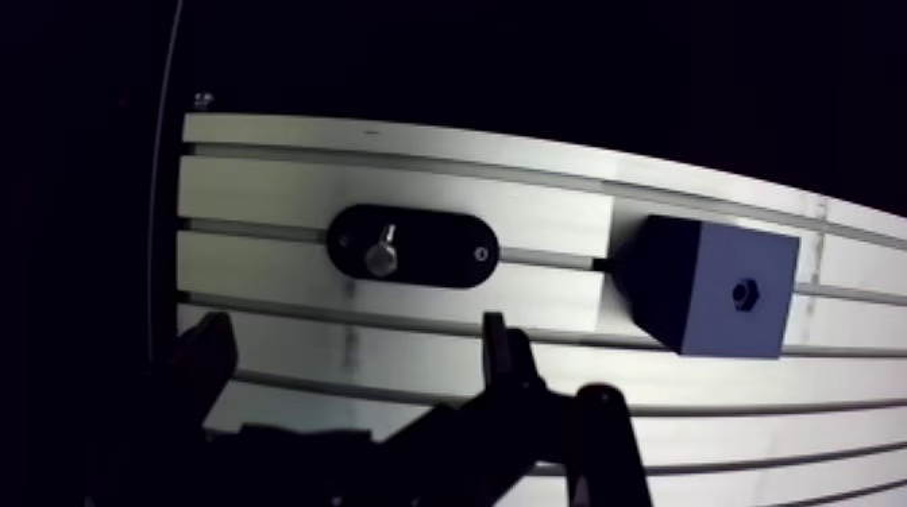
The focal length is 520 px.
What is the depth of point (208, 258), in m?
0.32
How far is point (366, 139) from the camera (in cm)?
30.8
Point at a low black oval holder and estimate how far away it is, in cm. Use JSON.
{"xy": [410, 252], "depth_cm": 30.5}
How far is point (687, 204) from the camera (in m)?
0.32
